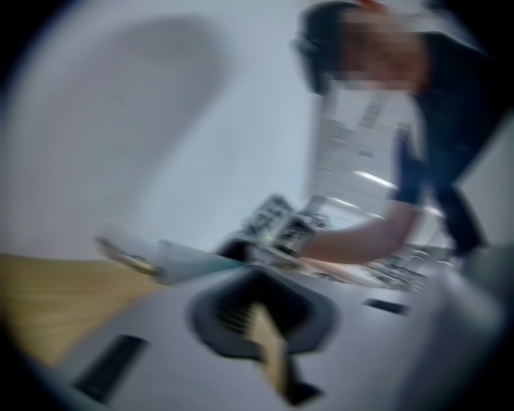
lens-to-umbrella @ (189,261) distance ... 130 mm
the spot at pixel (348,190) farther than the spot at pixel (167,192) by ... 4830 mm
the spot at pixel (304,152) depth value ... 1517 mm
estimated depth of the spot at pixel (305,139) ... 1260 mm
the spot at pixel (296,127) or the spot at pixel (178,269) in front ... the spot at pixel (178,269)
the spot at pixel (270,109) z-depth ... 425 mm
